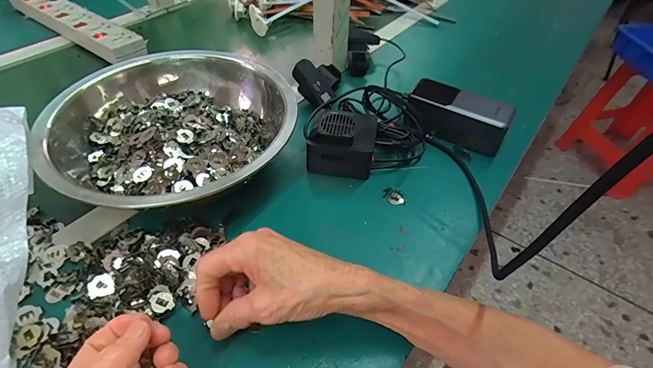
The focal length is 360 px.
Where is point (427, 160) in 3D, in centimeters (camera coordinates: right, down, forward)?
(12.7, -2.9, 45.2)

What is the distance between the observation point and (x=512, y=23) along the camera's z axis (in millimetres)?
678

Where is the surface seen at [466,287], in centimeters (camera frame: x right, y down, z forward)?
(46.2, 34.0, 117.8)

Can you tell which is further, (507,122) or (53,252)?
(507,122)

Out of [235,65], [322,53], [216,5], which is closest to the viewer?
[235,65]

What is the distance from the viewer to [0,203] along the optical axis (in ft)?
0.834

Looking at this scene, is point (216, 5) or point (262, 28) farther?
point (216, 5)

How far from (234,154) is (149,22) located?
0.582 m

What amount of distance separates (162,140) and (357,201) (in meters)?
0.215

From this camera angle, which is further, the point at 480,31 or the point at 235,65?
the point at 480,31

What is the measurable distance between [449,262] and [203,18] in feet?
2.358

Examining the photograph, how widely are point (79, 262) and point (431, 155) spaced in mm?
402

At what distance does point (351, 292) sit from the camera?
250 millimetres

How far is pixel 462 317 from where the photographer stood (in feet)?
0.894

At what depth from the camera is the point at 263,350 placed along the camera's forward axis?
289 millimetres

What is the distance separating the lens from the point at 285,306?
24.8 cm

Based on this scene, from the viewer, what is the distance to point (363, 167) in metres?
0.416

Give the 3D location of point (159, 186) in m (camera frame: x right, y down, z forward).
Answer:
(-0.160, 0.002, 0.341)

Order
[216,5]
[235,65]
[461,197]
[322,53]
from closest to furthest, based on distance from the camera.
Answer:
1. [461,197]
2. [235,65]
3. [322,53]
4. [216,5]

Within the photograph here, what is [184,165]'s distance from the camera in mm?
349

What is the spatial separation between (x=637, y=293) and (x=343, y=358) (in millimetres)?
1368

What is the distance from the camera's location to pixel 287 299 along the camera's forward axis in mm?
246

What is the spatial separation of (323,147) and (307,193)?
0.056 meters
